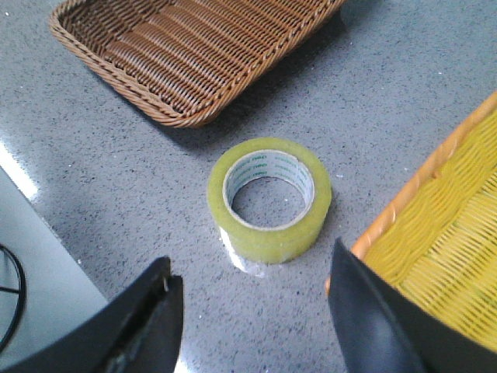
The left/right gap between the gripper fingers and the yellow basket seen at 430,245 measures 16 cm right.
The along-axis distance from the fingertips to the yellow-green tape roll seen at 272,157 works out to 25 cm.
Centering the tool tip on the yellow-green tape roll calls for a sideways translation of 2 cm right.
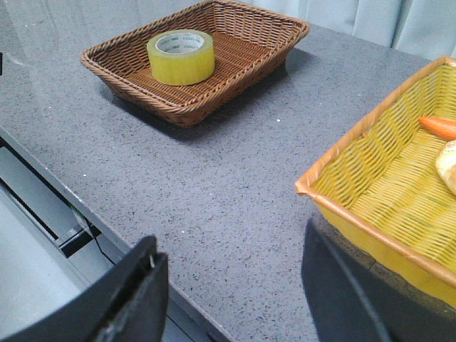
The left/right gap between the gripper fingers and the yellow basket seen at 375,185 measures 17 cm right.
The along-axis distance from the fingertips to the yellow basket seen at 375,185 works out to 29 cm.
